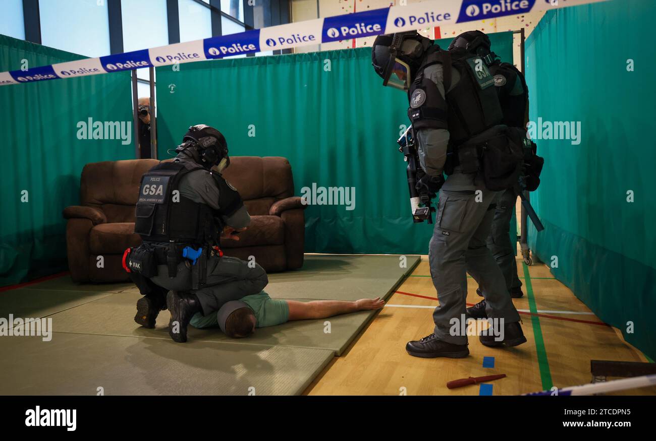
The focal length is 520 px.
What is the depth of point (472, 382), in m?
2.406
